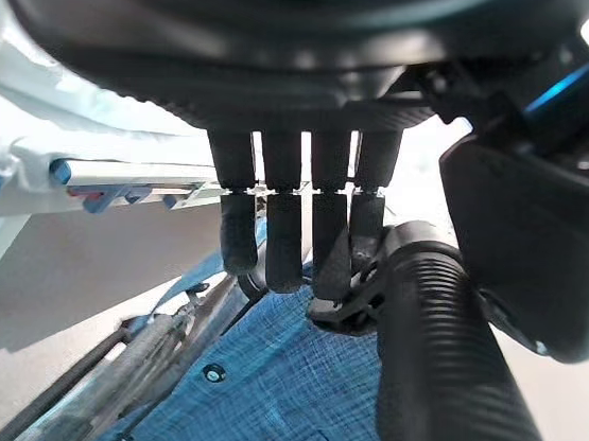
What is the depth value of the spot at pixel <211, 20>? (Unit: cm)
Approx. 5.2 centimeters.

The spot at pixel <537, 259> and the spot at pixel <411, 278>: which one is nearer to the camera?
The spot at pixel <537, 259>.

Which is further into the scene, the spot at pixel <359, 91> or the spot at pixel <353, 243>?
The spot at pixel <353, 243>.

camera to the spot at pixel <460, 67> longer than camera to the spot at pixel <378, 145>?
Nope.

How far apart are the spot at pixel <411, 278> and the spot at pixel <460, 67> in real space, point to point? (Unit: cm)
Approx. 4.8 centimeters.

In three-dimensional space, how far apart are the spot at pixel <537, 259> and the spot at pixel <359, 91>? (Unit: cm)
Approx. 4.8 centimeters.

